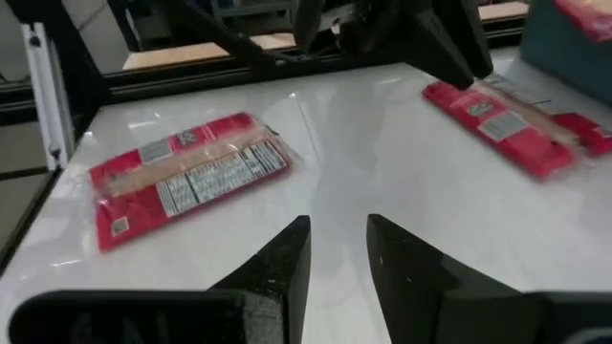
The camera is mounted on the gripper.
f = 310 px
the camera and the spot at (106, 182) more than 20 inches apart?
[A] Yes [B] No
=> [B] No
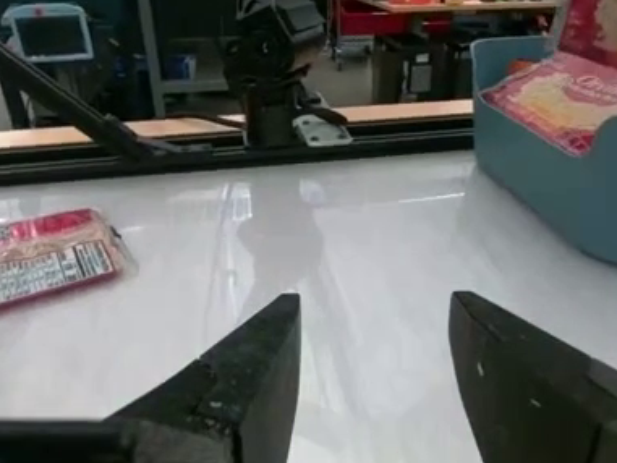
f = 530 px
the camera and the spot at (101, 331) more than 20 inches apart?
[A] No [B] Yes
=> [A] No
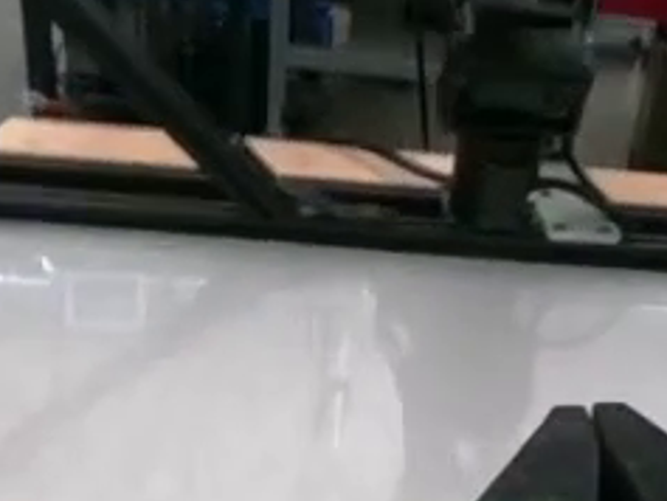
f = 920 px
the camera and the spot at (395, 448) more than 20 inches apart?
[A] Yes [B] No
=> [B] No
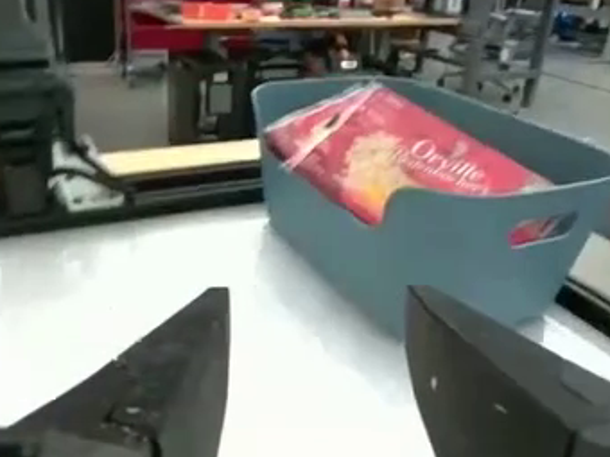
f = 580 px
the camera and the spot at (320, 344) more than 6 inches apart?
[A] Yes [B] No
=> [A] Yes
